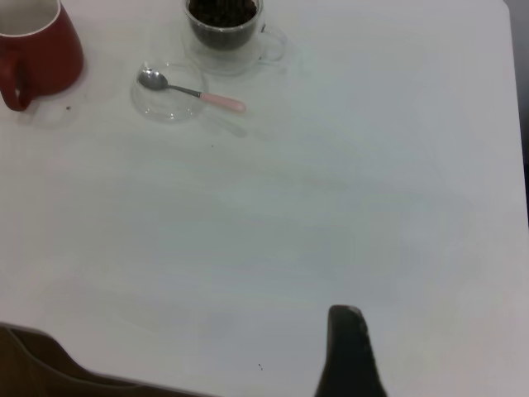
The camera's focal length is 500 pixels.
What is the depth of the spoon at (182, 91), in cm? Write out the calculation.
Physical span ≈ 12.5 cm
Opposite edges: (139, 75), (240, 112)
Span in the image = √((240 − 139)² + (112 − 75)²) = 108 px
Depth = focal length × physical span ÷ span in the image = 500 × 12.5 ÷ 108 = 57.9 cm
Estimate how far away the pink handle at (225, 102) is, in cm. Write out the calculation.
Physical span ≈ 5.4 cm
Opposite edges: (200, 94), (245, 108)
Span in the image = √((245 − 200)² + (108 − 94)²) = 47 px
Depth = focal length × physical span ÷ span in the image = 500 × 5.4 ÷ 47 = 57.4 cm
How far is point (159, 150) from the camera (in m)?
0.54
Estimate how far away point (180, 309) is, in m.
0.46
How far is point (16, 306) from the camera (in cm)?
45.2
